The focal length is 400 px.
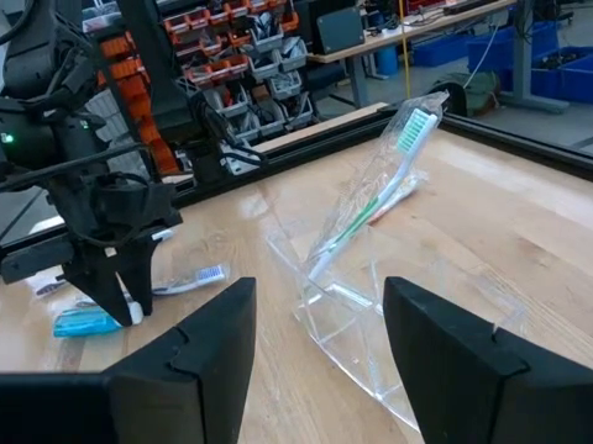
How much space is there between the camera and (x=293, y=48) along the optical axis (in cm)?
205.1

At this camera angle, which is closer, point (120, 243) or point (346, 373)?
point (346, 373)

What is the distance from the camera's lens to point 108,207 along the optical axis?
14.00 inches

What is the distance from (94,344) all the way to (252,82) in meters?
1.951

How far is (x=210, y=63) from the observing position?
2056mm

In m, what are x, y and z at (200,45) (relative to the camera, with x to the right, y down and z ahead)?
(-0.488, -0.900, 2.007)

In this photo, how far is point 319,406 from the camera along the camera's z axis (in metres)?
0.269

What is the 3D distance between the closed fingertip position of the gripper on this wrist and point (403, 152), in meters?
0.173

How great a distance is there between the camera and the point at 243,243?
0.483 meters

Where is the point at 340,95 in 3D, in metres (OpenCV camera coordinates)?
(0.362, -1.059, 3.362)

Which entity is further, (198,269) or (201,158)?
(201,158)

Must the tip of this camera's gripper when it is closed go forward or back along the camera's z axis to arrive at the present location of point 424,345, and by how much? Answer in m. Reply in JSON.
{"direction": "back", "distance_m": 0.026}

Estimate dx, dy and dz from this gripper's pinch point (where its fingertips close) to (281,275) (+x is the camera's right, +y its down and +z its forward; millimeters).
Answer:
(-23, 36, 300)

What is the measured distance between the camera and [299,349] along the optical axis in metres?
0.317

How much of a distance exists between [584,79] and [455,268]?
2.882 meters

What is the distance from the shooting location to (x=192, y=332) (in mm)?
71

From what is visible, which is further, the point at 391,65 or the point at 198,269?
the point at 391,65

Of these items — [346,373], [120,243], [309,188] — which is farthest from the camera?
[309,188]

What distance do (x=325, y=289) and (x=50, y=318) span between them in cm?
32.5

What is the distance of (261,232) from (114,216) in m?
0.187

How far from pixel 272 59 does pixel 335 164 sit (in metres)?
1.638

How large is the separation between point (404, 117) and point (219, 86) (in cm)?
201.2

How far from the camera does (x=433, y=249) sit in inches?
15.06

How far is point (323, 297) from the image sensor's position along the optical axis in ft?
1.186

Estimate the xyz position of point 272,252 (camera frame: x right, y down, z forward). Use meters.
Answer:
(-0.028, 0.034, 0.451)

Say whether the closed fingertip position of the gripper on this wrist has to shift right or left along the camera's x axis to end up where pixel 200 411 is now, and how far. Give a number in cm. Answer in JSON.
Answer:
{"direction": "left", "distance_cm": 2.0}

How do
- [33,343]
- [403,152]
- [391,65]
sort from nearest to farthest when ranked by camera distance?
[403,152]
[33,343]
[391,65]
